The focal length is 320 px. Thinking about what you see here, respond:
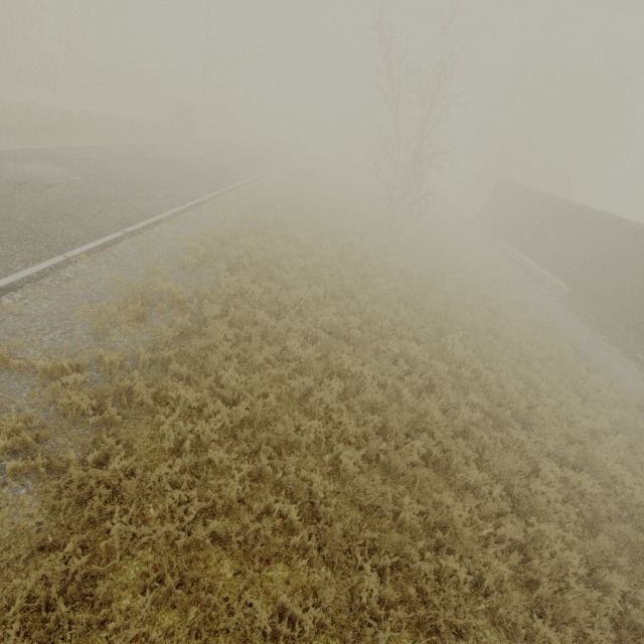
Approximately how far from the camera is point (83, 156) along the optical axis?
1492 centimetres

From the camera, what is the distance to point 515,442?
7.77 meters

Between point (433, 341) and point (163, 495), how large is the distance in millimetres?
8540

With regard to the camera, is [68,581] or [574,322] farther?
[574,322]

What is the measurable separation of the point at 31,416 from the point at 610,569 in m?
10.3

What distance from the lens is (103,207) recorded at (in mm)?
11109

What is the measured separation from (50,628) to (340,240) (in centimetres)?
1589

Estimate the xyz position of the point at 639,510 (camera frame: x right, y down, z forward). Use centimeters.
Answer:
(674, 400, 683)

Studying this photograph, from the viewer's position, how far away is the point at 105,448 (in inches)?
186

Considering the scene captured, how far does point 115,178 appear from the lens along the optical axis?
1370 cm

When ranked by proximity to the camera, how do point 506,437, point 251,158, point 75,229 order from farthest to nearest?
point 251,158
point 75,229
point 506,437

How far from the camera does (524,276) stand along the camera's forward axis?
860 inches

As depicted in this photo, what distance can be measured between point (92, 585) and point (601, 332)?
20.7 meters

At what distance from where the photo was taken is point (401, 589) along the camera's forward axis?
4695 millimetres

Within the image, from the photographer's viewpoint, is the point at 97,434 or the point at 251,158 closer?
the point at 97,434

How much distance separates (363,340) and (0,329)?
25.8 feet

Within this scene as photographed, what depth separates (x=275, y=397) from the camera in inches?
274

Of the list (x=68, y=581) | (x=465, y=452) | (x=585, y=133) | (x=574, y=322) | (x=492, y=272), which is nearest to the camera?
(x=68, y=581)

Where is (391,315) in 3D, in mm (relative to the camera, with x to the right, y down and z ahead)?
(2382, -223, 10969)

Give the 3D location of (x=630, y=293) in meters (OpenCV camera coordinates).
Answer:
(13.60, -1.26, 14.20)

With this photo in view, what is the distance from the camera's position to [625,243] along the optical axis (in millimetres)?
15164
